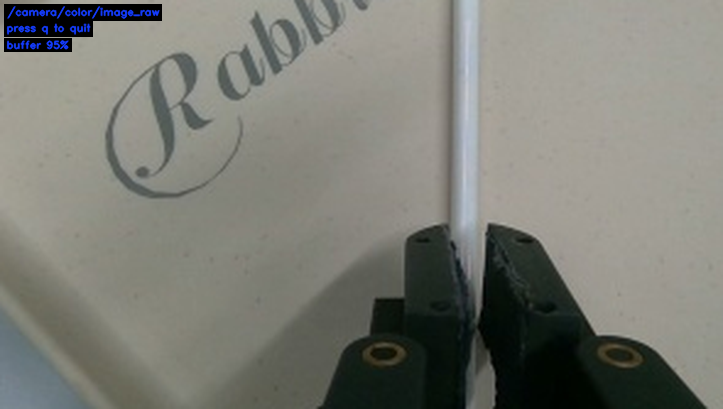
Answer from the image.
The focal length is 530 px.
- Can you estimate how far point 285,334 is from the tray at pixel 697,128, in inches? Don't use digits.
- five inches
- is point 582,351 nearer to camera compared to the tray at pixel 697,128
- yep
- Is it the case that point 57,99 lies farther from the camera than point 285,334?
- yep
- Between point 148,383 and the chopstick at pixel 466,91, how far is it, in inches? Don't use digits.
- four inches
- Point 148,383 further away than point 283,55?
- nope
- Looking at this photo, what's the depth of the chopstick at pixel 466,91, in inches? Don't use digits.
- five inches
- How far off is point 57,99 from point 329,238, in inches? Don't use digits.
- three inches
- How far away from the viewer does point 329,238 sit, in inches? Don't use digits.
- five inches
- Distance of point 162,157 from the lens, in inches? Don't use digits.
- five inches
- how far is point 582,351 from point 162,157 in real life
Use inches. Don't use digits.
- four inches
